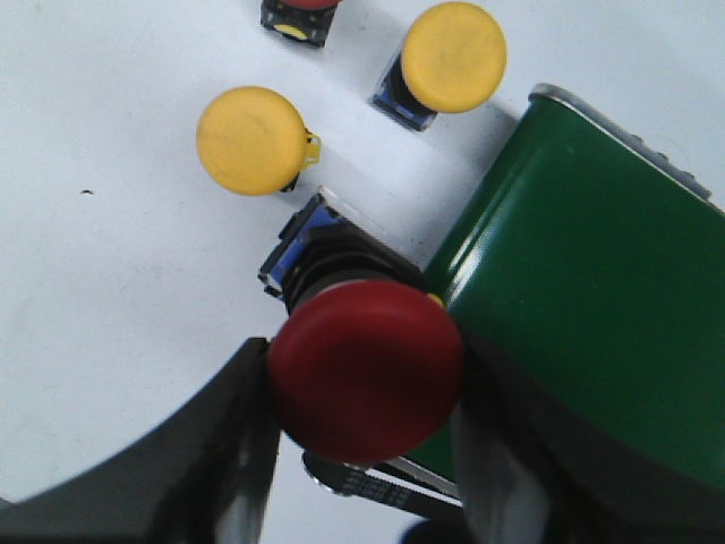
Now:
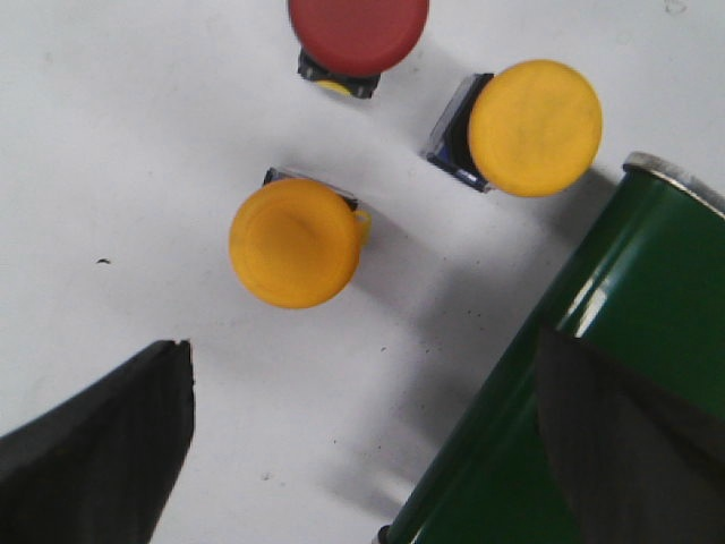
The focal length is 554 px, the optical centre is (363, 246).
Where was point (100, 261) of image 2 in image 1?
[83, 191]
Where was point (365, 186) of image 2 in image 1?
[320, 128]
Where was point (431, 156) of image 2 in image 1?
[375, 99]
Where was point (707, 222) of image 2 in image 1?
[591, 137]
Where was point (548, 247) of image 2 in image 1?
[478, 184]
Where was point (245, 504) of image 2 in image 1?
hidden
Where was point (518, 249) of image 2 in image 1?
[452, 186]
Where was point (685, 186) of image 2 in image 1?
[575, 107]
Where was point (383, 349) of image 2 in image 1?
hidden
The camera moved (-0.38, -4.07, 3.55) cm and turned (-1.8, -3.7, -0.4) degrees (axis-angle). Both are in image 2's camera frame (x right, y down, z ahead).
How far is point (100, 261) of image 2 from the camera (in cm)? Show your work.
Match in image 1: (83, 191)
Lens distortion: small
Without the rotation = (83, 191) rotated by (1.8, 3.7, 0.4) degrees = (126, 173)
Shift in y = 173 - 261 = -88 px
Pixels from centre = 173 - 246 = -73 px
Depth = (focal length × move down - pixels from centre × move ahead) / shift = (554 × (-4.07) - (-73) × 3.55) / (-88) = (-2254.78 - (-259.15)) / (-88) = -1995.63 / (-88) = 22.7 cm
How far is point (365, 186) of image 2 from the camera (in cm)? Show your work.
Match in image 1: (320, 128)
Lens distortion: small
Without the rotation = (320, 128) rotated by (1.8, 3.7, 0.4) degrees = (357, 110)
Shift in y = 110 - 186 = -76 px
Pixels from centre = 110 - 246 = -136 px
Depth = (focal length × move down - pixels from centre × move ahead) / shift = (554 × (-4.07) - (-136) × 3.55) / (-76) = (-2254.78 - (-482.8)) / (-76) = -1771.98 / (-76) = 23.3 cm
